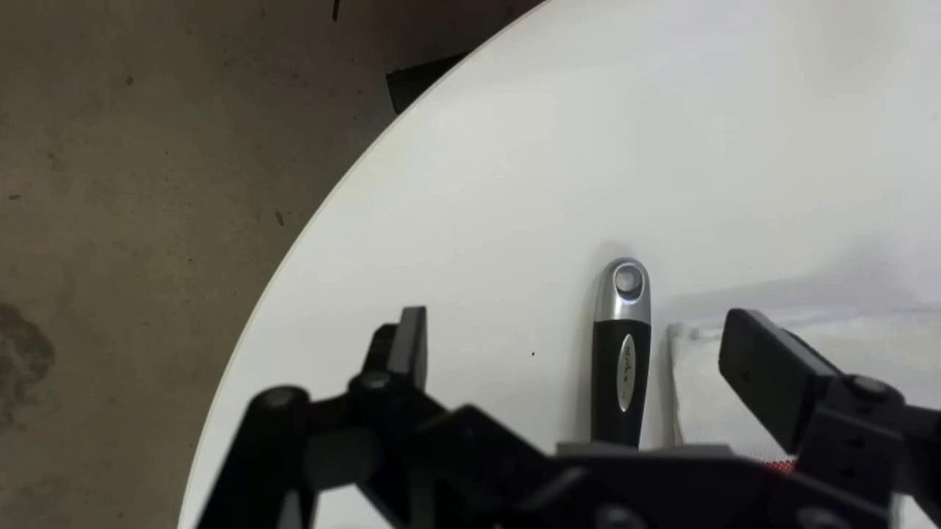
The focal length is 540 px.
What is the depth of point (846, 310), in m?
0.290
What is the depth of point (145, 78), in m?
1.128
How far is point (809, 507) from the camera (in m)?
0.073
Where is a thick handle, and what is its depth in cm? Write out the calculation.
Location: (619, 351)
Opposite edges: (592, 380), (646, 384)
Size in pixels = √((646 - 592)² + (384 - 380)²) = 54 px
Physical size ≈ 2.8 cm
Depth = focal length × physical size / size in pixels = 540 × 2.8 / 54 = 28.0 cm
